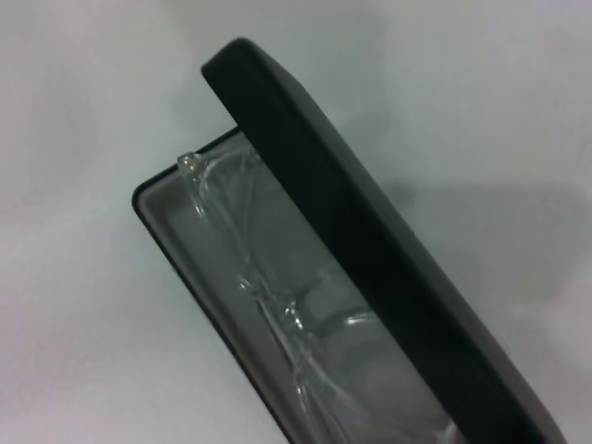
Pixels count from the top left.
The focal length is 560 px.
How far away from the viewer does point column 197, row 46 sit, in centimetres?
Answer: 25.3 centimetres
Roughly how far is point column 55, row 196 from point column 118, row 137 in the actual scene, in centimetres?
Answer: 3.5 centimetres
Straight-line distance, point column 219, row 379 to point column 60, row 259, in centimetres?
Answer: 7.9 centimetres
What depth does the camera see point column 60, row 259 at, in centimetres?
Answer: 22.4 centimetres
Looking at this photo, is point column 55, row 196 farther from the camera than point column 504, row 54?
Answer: no
